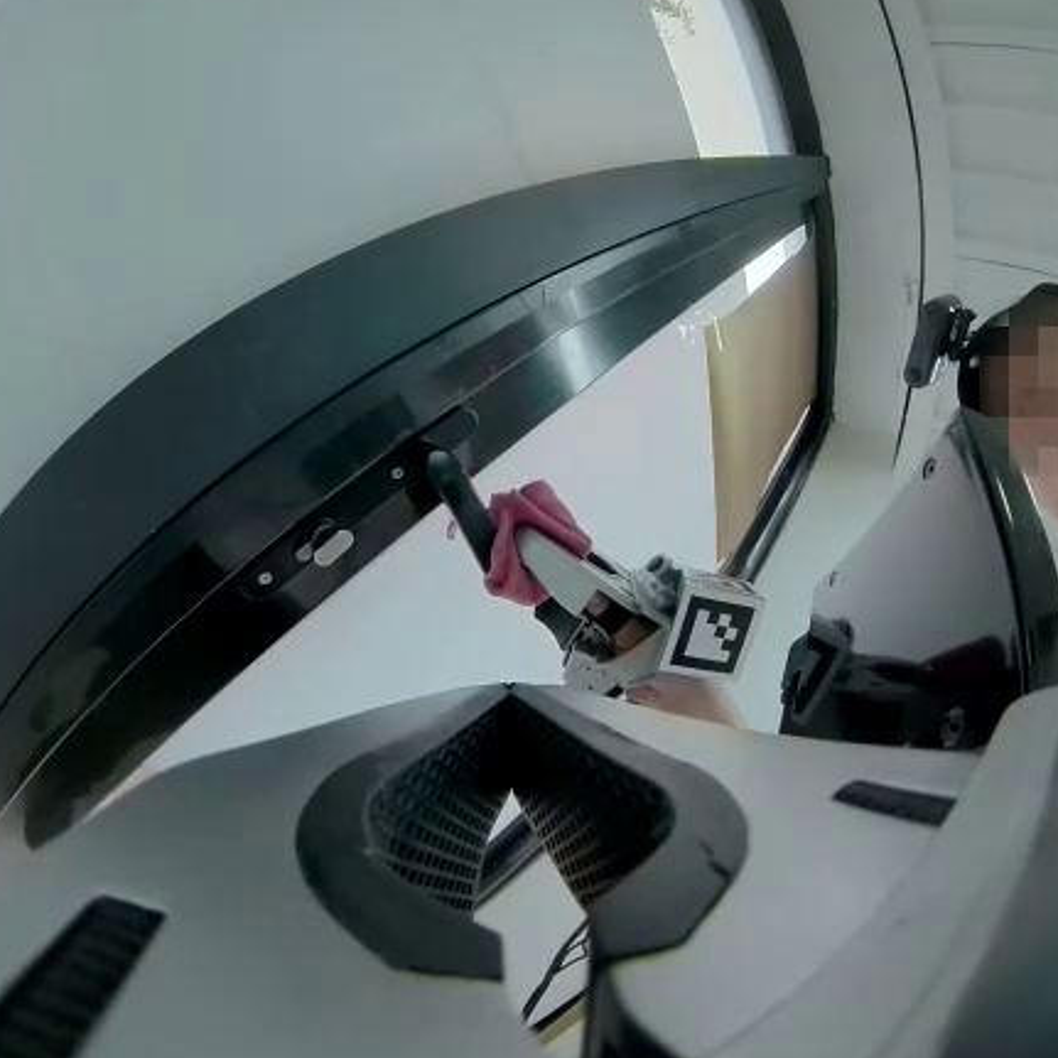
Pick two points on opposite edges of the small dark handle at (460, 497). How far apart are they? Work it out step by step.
Physical size: about 8.5 cm
Endpoints: (433, 452), (492, 551)
Size in the image = sqrt((492 - 433)^2 + (551 - 452)^2) = 115 px
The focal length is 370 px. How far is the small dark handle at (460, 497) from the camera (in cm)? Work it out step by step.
Distance from the camera = focal length * physical size / size in the image = 370 * 8.5 / 115 = 27.3 cm
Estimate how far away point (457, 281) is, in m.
0.211
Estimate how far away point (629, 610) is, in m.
0.253
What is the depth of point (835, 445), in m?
1.021
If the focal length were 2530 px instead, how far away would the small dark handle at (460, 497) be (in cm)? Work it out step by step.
Distance from the camera = focal length * physical size / size in the image = 2530 * 8.5 / 115 = 187.0 cm
